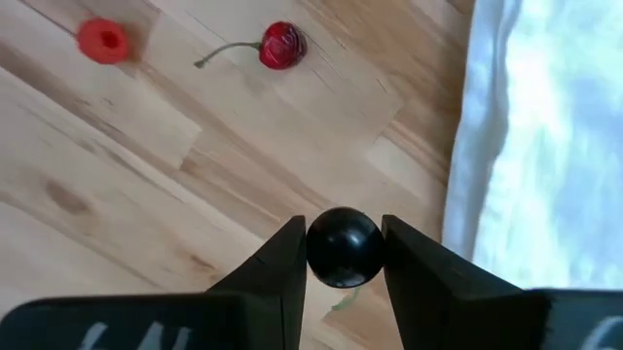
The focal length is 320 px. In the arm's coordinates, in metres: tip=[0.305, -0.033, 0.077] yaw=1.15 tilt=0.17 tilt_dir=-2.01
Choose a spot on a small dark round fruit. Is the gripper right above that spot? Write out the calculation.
Small dark round fruit: pixel (345, 236)
Where the gripper would land: (348, 228)
Gap right in the picture ≈ 0.000 m
Gap up in the picture ≈ 0.007 m (measured in the arm's xy plane; from this camera angle, the point appears below the landing spot)
Picture right, in the arm's axes = (cos(yaw), sin(yaw)) = (cos(1.15), sin(1.15)) = (0.408, 0.913)
Picture up, in the arm's axes = (-sin(yaw), cos(yaw)) = (-0.913, 0.408)
Move = gap right * picture right + gap up * picture up = 0.000 * (0.408, 0.913) + 0.007 * (-0.913, 0.408) = (-0.006, 0.003) m
Goal = tip + move = (0.305, -0.033) + (-0.006, 0.003) = (0.299, -0.030) m
Distance to move = sqrt((-0.006)^2 + 0.003^2) = 0.007 m
Lined up (within 0.02 m)? 0.007 < 0.02, so yes
